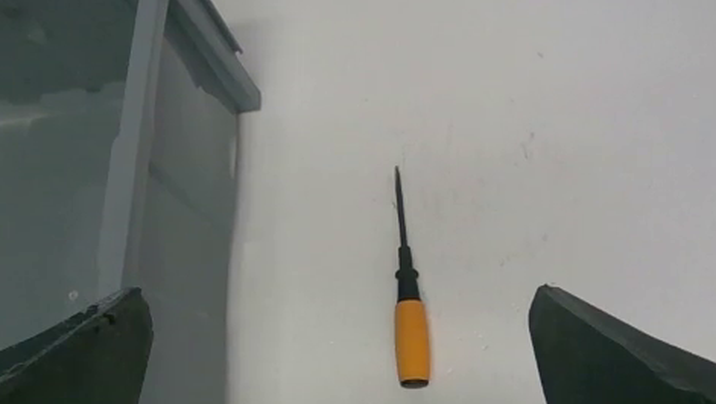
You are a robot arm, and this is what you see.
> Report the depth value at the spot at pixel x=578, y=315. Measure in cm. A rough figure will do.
12 cm from the camera.
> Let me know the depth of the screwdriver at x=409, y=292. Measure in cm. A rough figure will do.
The depth is 44 cm.
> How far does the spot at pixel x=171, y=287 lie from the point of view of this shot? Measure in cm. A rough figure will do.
Estimated at 38 cm.
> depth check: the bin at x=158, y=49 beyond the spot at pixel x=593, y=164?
No
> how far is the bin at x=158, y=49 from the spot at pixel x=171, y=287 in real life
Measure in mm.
My estimate is 136 mm.
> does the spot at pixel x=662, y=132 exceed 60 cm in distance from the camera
No
